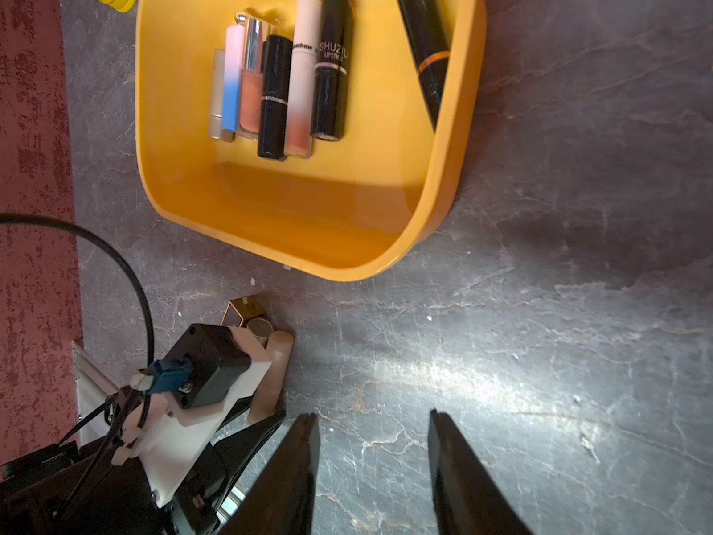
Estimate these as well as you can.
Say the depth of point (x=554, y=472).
15.7 centimetres.
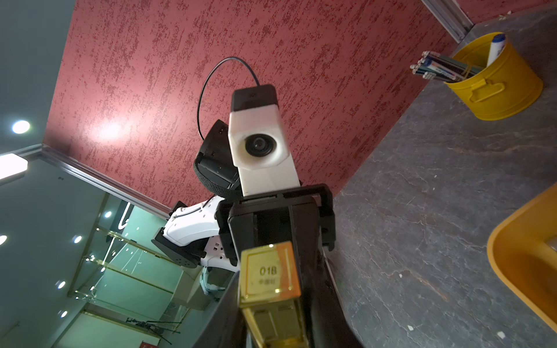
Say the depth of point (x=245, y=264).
8.2 centimetres.
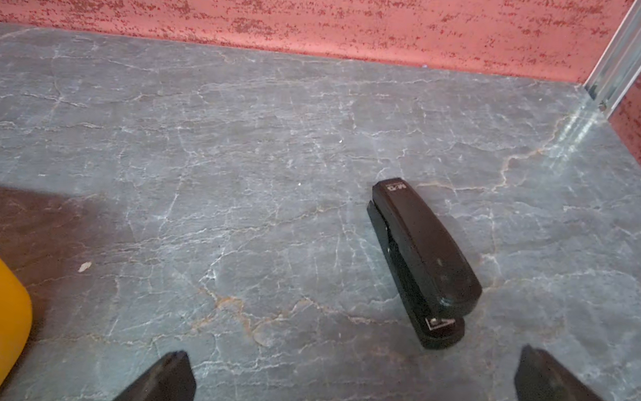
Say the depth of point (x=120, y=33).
46.7 centimetres.
